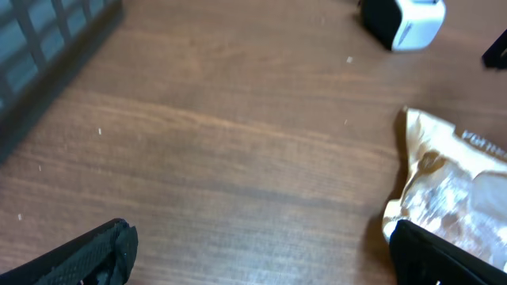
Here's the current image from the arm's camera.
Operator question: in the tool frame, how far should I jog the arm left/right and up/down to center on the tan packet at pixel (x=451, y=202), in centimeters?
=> The in-plane displacement from the gripper axis to the tan packet at pixel (x=451, y=202) amounts to 14.9 centimeters right and 5.2 centimeters down.
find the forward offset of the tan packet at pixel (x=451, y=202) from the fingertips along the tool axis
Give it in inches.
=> The tan packet at pixel (x=451, y=202) is 3.2 inches ahead.
